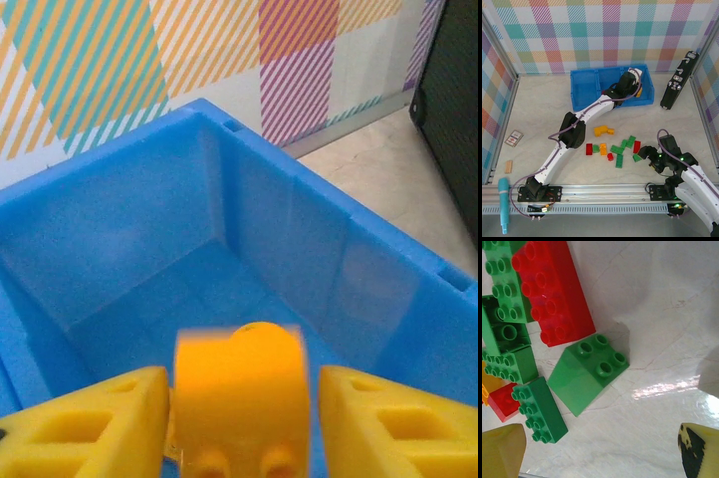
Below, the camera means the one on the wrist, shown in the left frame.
What's the depth to the small orange plastic brick at [240, 392] (mm)? Number only.
85
Where along the depth axis is the spot at pixel [230, 240], counting from the camera (mm)? Number only.
275
distance the small orange plastic brick at [240, 392] and the spot at pixel [242, 252]
Measure in mm. Number only.
186
Measure how far the spot at pixel [230, 240] and the spot at pixel [380, 252] are from each other. Measure in mm. Number only.
131
What's the camera depth reading for the spot at pixel [224, 400] (mm)? Number only.
85
Give an estimate of the distance between the spot at pixel [224, 400] and the spot at pixel [154, 170]. Measure in mm. Number only.
164
Depth to the spot at pixel [380, 252], please. Measure in mm. Number only.
162
Say which is more distant from the camera: the spot at pixel [242, 252] or the spot at pixel [454, 272].
spot at pixel [242, 252]
